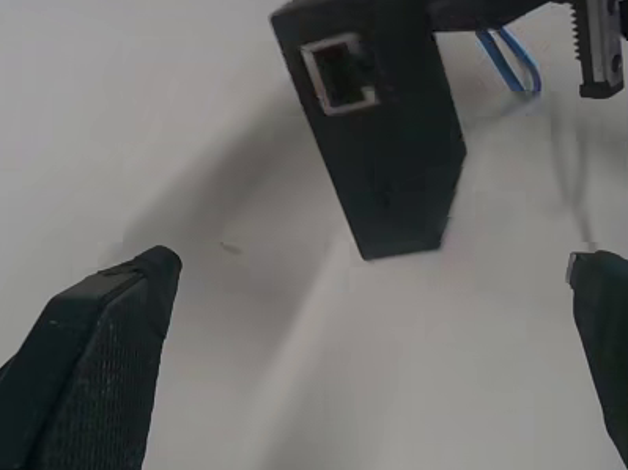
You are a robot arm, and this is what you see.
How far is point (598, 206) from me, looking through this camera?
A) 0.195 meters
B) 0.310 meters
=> B) 0.310 meters
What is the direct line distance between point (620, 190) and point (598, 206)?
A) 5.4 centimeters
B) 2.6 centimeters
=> B) 2.6 centimeters
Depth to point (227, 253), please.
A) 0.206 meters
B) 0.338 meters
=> A) 0.206 meters
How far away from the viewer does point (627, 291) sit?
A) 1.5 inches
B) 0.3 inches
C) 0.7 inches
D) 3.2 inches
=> D) 3.2 inches
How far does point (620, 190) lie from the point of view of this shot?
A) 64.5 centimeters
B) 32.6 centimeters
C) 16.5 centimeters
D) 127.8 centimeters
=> B) 32.6 centimeters
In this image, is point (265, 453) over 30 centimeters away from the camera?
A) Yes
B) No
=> B) No
